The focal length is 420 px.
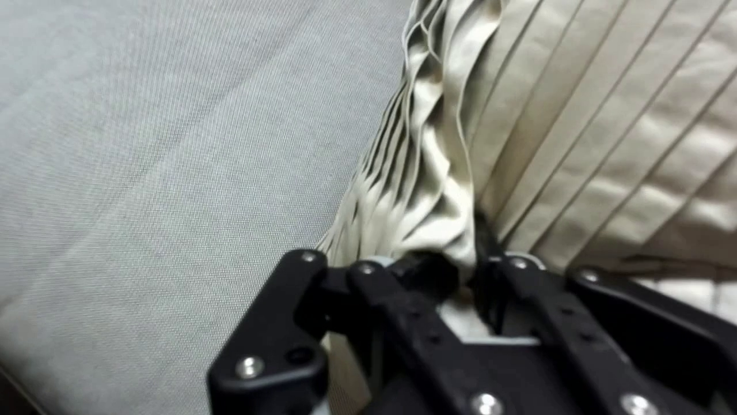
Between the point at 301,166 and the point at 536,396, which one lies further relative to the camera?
the point at 301,166

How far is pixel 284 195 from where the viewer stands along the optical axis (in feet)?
0.995

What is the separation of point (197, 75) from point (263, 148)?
8.6 centimetres

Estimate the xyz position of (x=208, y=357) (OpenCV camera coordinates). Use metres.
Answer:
(-0.106, 0.097, 0.273)

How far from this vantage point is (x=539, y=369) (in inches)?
3.47

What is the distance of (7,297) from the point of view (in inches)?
11.47

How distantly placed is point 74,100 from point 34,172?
0.205 ft

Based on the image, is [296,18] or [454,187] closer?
[454,187]

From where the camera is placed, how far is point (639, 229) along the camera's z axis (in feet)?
0.414

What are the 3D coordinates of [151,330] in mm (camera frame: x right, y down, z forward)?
(-146, 82, 280)

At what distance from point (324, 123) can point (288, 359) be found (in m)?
0.252

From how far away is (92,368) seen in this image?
0.276 metres

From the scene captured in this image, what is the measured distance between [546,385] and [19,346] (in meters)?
0.340

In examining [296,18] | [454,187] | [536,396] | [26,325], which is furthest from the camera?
[296,18]

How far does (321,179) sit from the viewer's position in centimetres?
30.5

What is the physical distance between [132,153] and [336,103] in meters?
0.158

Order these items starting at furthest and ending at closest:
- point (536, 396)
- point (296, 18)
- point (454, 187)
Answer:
point (296, 18)
point (454, 187)
point (536, 396)

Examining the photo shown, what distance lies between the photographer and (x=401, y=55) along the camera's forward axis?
13.18 inches

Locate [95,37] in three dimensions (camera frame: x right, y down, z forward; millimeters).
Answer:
(-226, -139, 347)

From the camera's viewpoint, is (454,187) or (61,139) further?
(61,139)

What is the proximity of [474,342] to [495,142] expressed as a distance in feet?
0.261

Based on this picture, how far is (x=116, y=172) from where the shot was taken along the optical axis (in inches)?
12.35

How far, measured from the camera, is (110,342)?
0.916 ft
